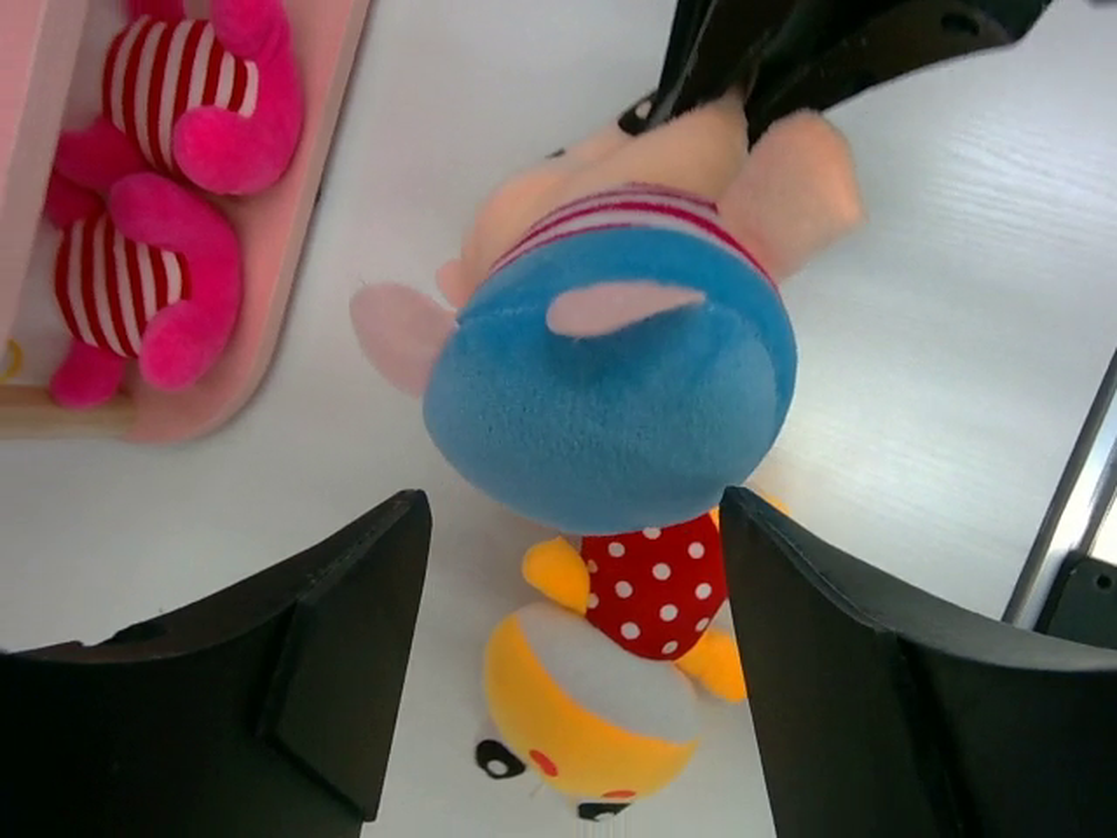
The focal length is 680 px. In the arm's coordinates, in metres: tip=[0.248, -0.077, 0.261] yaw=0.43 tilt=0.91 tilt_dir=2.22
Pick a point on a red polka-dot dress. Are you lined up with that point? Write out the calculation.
Red polka-dot dress: pixel (657, 580)
Where the gripper would land if it went straight down: (572, 507)
Offset right in the picture ≈ -0.010 m (measured parallel to the ground, though from here the point appears right of the landing spot)
Offset up in the picture ≈ -0.056 m
Picture right, in the arm's axes = (cos(yaw), sin(yaw)) = (cos(0.43), sin(0.43)) = (0.909, 0.417)
Picture up, in the arm's axes = (-sin(yaw), cos(yaw)) = (-0.417, 0.909)
Move = offset right × picture right + offset up × picture up = -0.010 × (0.909, 0.417) + (-0.056) × (-0.417, 0.909) = (0.014, -0.055) m
Goal = tip + move = (0.248, -0.077) + (0.014, -0.055) = (0.262, -0.132) m
Length of the move = √(0.014² + (-0.055)²) = 0.057 m
Lined up (within 0.02 m)? 0.057 ≥ 0.02, so no
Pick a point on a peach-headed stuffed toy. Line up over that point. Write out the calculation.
Peach-headed stuffed toy: pixel (606, 379)
Where the gripper would land if it went straight down: (572, 507)
Offset right in the picture ≈ 0.010 m
Offset up in the picture ≈ 0.027 m
Picture right, in the arm's axes = (cos(yaw), sin(yaw)) = (cos(0.43), sin(0.43)) = (0.909, 0.417)
Picture up, in the arm's axes = (-sin(yaw), cos(yaw)) = (-0.417, 0.909)
Move = offset right × picture right + offset up × picture up = 0.010 × (0.909, 0.417) + 0.027 × (-0.417, 0.909) = (-0.002, 0.029) m
Goal = tip + move = (0.248, -0.077) + (-0.002, 0.029) = (0.246, -0.048) m
Length of the move = √((-0.002)² + 0.029²) = 0.029 m
Lined up before moving (within 0.02 m)? 0.029 ≥ 0.02, so no
